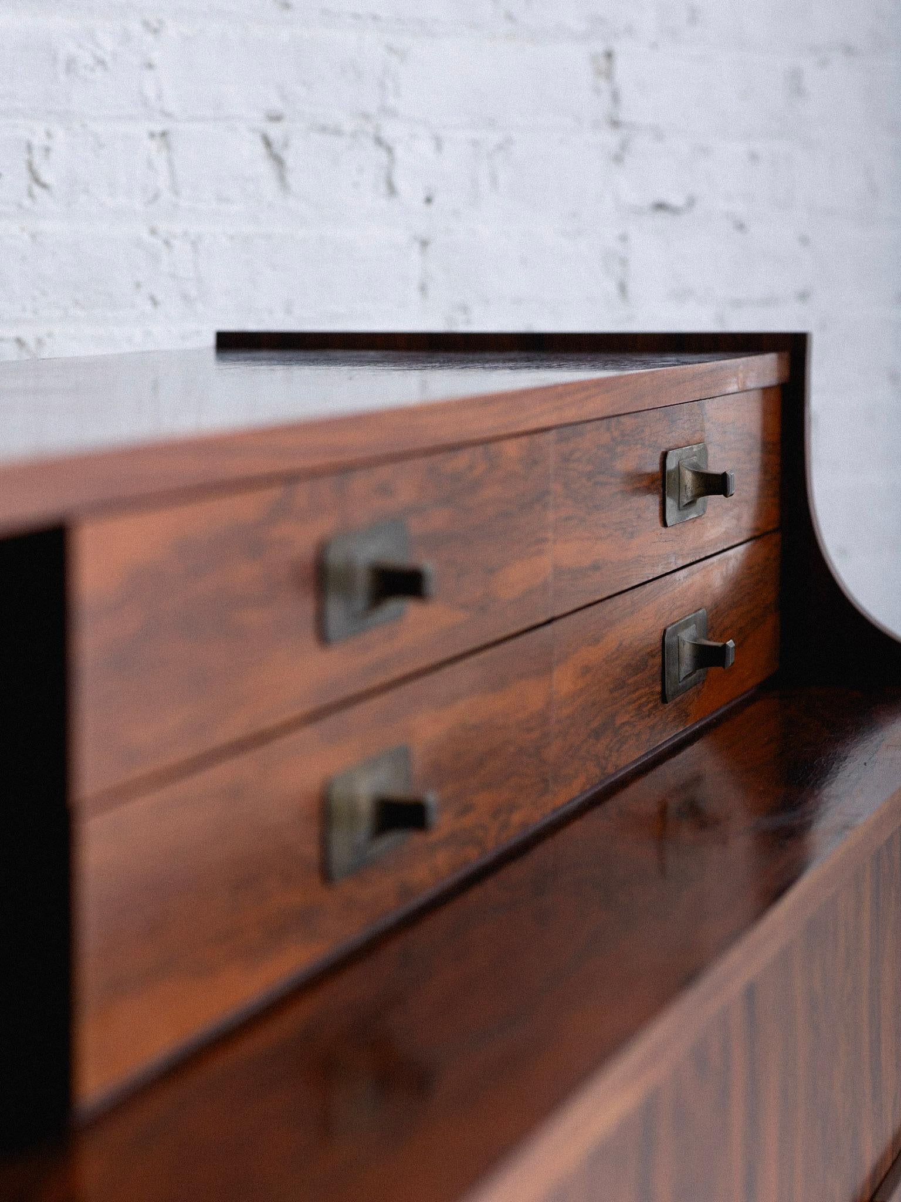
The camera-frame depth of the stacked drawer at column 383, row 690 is eighty-four centimetres.
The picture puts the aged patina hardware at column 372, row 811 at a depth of eighty-three centimetres.
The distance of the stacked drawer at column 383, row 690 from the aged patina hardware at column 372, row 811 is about five centimetres.
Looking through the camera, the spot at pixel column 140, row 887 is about seventy-two centimetres away.
